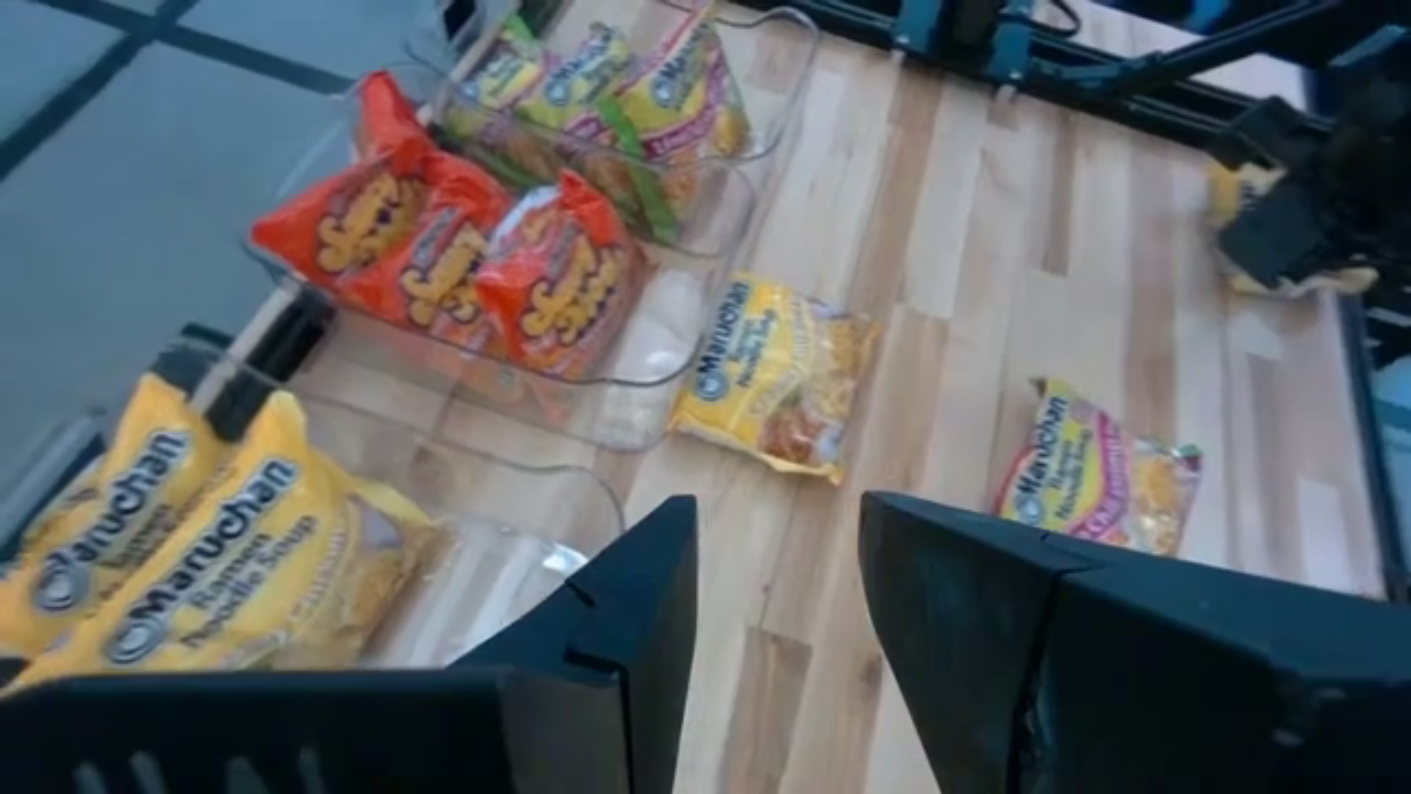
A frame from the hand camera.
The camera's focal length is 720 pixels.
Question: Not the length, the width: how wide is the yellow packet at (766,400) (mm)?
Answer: 99 millimeters.

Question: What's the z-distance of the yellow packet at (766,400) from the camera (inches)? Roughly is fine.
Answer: 17 inches.

